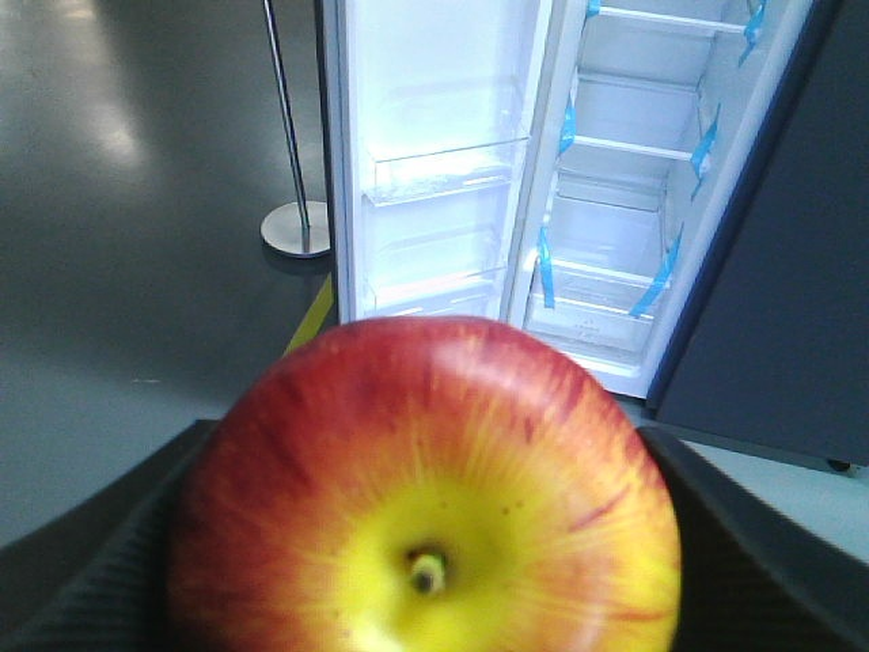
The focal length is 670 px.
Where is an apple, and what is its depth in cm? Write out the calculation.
Location: (424, 485)
Edges: (185, 484), (663, 484)
Size in pixels = 663 − 185 = 478 px
Real size ≈ 6.5 cm
Distance from the camera = focal length × real size / size in pixels = 670 × 6.5 / 478 = 9.1 cm
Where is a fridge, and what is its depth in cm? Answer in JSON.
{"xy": [538, 159], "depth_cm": 121.7}
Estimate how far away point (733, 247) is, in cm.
122.7
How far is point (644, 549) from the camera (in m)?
0.086
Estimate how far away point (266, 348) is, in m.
1.747
